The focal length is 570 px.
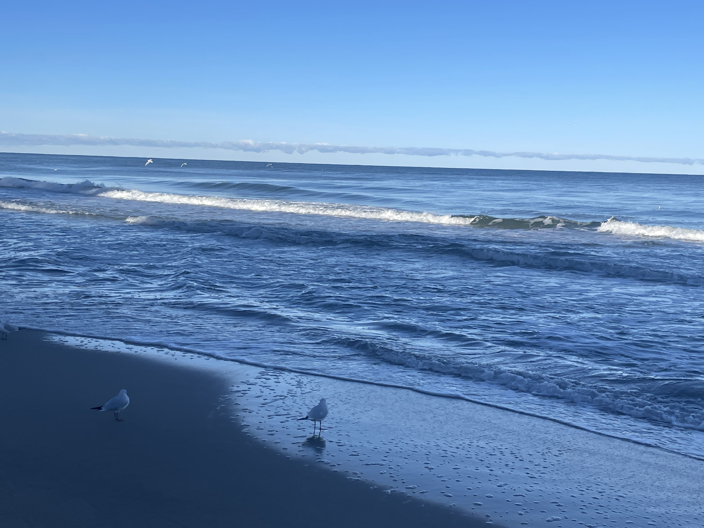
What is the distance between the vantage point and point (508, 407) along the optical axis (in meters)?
5.93

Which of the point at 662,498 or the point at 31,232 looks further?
the point at 31,232

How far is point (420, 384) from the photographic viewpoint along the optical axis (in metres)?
6.48

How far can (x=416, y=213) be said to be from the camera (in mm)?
26922

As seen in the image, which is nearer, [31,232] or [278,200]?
[31,232]

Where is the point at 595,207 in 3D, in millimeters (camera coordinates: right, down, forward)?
(14383, -3352, 33969)

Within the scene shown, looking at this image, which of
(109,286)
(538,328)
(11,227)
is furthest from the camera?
(11,227)

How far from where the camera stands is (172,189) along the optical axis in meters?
42.9

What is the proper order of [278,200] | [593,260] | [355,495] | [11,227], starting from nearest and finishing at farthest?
1. [355,495]
2. [593,260]
3. [11,227]
4. [278,200]

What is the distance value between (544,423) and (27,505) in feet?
14.4

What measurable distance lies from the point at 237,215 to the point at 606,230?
51.3 ft

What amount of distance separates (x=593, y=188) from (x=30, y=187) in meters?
49.5

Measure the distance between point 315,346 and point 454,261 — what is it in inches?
329

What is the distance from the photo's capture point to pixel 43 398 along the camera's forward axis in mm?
5551

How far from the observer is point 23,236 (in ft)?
54.1

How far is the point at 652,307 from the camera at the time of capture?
10.4 meters

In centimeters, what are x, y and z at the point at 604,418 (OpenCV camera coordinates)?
(254, 156, 578)

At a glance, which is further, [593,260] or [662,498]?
[593,260]

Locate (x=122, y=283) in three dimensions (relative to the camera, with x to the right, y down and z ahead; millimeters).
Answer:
(-4382, 381, 10945)

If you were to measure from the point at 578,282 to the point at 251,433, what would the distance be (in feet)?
32.7

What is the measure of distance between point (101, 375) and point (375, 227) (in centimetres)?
1676

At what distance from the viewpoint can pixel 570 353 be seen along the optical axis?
7.61m

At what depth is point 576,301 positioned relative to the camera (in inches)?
429
